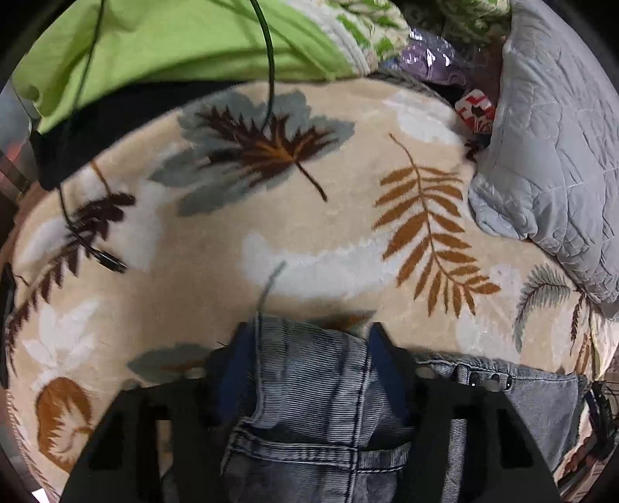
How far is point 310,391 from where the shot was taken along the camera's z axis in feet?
0.341

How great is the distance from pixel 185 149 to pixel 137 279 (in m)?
0.104

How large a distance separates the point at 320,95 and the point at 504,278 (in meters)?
0.261

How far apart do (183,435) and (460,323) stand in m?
0.194

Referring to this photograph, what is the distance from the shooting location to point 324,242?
0.160 metres

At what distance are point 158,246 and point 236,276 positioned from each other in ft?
0.205

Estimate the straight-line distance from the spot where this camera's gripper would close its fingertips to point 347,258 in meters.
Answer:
0.055

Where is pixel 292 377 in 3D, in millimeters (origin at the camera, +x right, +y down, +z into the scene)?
(-8, 53, 105)

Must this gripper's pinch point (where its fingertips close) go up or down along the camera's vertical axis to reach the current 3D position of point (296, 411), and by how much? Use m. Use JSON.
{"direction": "down", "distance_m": 0.036}

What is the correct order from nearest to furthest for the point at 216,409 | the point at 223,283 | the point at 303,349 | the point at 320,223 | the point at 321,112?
the point at 216,409, the point at 303,349, the point at 223,283, the point at 320,223, the point at 321,112

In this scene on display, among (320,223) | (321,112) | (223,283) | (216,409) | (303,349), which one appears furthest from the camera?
(321,112)

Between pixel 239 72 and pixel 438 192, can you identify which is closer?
pixel 239 72

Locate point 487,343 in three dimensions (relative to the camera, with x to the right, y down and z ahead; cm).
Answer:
(15.9, 6.8, 16.0)

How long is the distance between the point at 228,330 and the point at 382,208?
140 millimetres

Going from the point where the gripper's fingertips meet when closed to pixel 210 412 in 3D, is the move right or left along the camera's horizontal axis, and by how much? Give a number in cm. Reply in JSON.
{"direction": "left", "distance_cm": 3.0}

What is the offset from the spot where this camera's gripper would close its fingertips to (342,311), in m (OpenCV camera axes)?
(0.021, -0.007, 0.016)

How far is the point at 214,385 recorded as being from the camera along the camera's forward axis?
0.068m

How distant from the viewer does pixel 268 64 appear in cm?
12.8

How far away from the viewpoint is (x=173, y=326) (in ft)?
0.427

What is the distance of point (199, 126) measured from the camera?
14.6 cm

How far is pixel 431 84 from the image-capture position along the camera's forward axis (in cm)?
23.4

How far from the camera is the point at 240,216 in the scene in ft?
0.516

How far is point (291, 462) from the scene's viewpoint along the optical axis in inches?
3.47

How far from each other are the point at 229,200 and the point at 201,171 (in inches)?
1.48

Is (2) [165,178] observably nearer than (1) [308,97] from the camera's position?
Yes

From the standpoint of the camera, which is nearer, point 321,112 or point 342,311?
point 342,311

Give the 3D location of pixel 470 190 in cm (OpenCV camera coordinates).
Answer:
(17.1, -8.1, 20.0)
